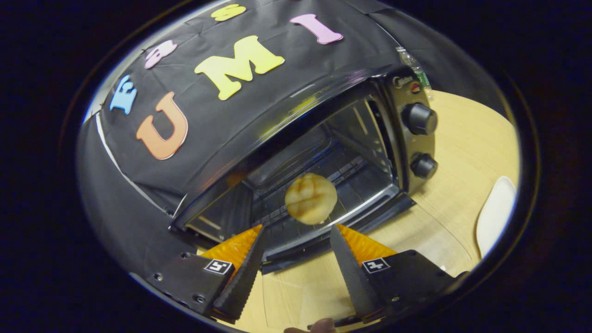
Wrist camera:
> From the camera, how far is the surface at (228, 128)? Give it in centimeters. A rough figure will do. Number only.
58
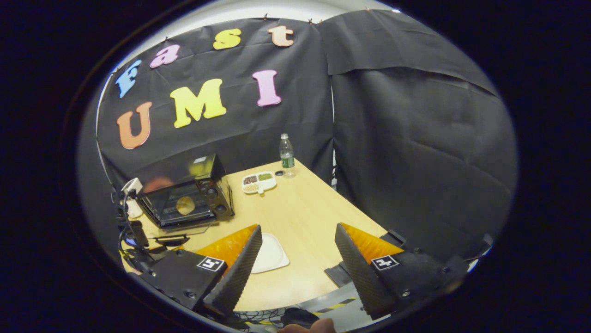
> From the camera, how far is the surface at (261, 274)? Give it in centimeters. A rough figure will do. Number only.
26
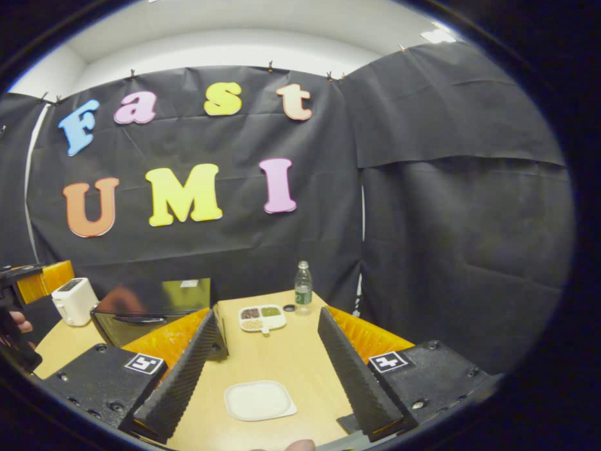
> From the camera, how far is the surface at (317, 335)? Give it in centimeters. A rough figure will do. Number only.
55
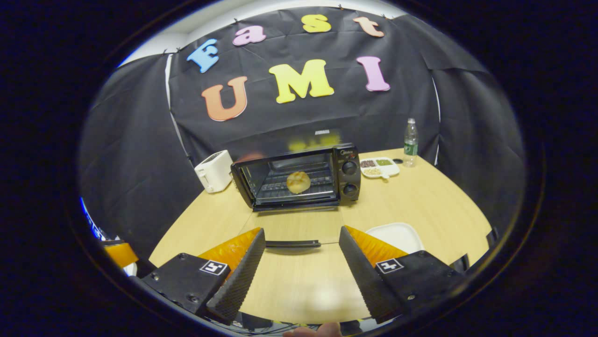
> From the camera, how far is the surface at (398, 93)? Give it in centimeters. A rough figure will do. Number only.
69
